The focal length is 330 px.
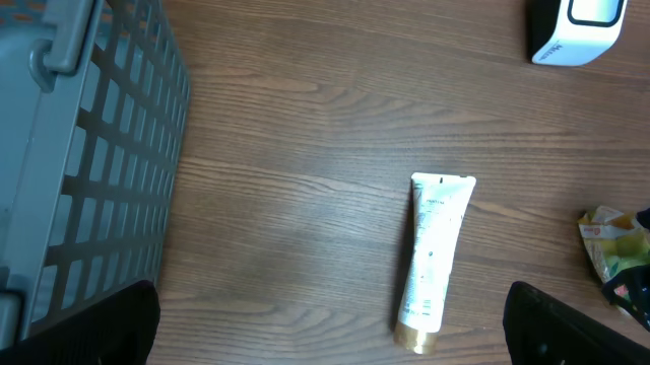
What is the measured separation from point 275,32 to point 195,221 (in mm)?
265

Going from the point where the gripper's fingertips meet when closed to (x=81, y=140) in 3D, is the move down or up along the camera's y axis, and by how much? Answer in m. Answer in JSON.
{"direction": "up", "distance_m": 0.057}

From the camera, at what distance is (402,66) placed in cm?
45.0

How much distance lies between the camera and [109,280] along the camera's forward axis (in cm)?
22.8

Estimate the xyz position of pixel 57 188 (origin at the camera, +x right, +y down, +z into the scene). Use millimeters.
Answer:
(-123, 2, 149)

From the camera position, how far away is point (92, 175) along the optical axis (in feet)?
0.62

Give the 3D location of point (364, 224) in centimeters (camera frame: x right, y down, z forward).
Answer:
(4.8, 5.2, 42.0)

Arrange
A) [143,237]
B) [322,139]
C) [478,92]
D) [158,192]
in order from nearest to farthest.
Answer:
[143,237] → [158,192] → [322,139] → [478,92]

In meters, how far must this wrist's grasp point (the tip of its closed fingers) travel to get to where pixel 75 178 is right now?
0.16

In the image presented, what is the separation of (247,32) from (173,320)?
0.37 meters

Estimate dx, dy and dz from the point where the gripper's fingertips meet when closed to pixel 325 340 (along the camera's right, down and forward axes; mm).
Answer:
(0, 157, 304)

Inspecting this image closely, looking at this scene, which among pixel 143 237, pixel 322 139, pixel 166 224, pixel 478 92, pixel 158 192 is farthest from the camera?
pixel 478 92

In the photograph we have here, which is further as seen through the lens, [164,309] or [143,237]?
[164,309]

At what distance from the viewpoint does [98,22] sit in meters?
0.16

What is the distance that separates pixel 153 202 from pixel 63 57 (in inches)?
7.08

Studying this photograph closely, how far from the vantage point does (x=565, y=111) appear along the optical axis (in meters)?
0.47

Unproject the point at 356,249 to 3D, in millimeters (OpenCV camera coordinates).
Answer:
(38, 84, 415)

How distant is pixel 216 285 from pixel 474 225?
1.106 ft

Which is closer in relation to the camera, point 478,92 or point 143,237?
point 143,237

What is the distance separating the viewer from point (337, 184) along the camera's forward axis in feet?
1.38

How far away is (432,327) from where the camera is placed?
36.9 centimetres

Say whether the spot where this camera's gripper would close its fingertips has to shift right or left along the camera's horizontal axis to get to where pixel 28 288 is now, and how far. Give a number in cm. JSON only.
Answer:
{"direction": "left", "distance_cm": 12.9}

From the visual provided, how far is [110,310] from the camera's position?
0.08 metres

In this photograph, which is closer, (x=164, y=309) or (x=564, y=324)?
(x=564, y=324)

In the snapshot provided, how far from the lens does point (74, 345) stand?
0.07 meters

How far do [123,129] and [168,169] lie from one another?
125 millimetres

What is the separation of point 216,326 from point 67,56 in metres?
0.33
